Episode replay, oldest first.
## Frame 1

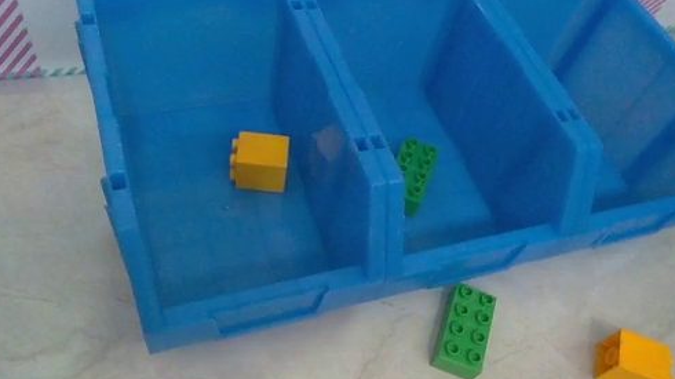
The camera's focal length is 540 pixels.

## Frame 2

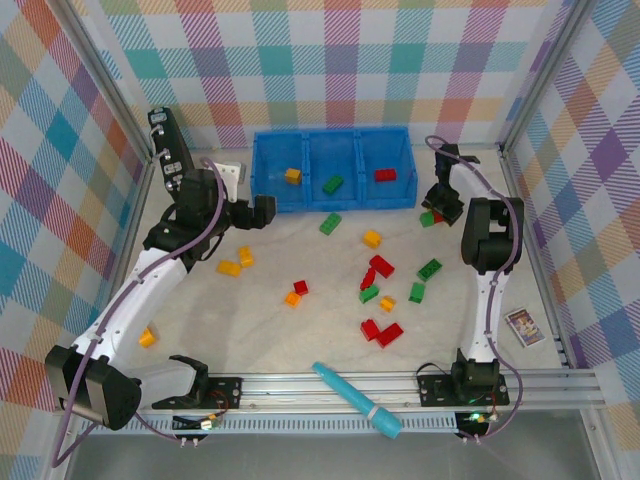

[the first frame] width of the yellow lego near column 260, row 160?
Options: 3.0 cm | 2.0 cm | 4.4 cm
4.4 cm

